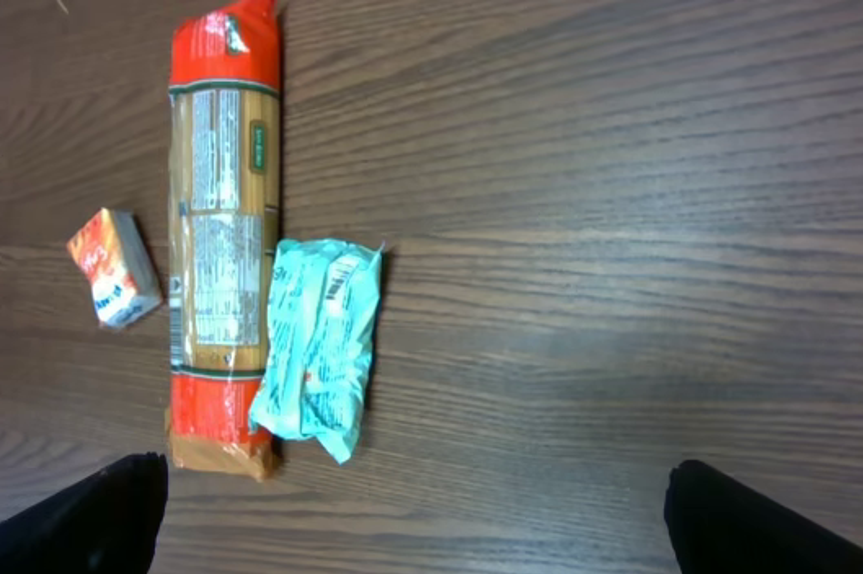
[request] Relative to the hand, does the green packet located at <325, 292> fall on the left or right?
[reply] Left, no doubt.
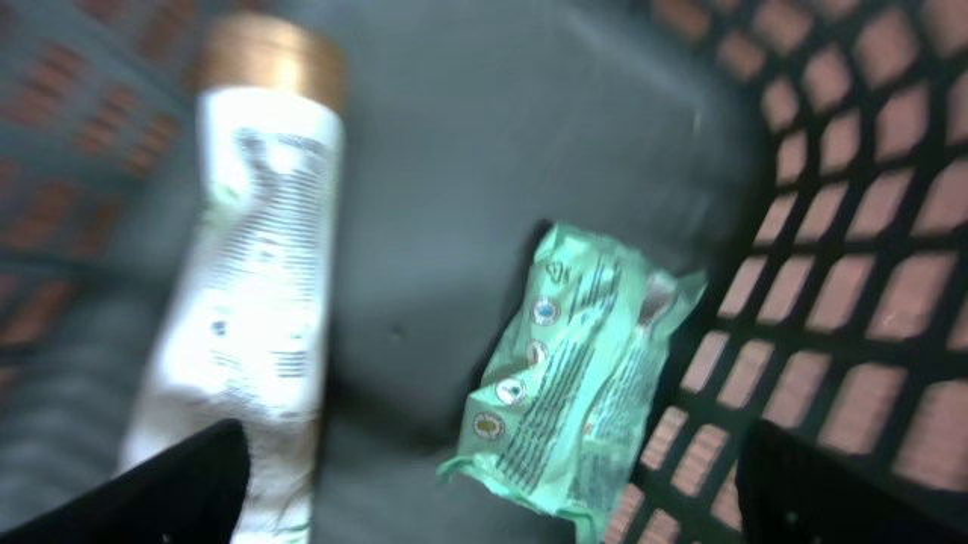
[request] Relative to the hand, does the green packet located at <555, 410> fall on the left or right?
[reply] Right, no doubt.
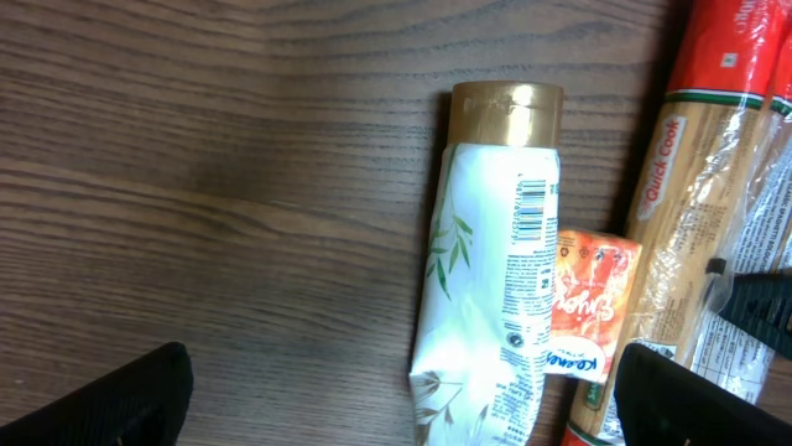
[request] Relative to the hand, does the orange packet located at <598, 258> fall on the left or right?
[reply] Right, no doubt.
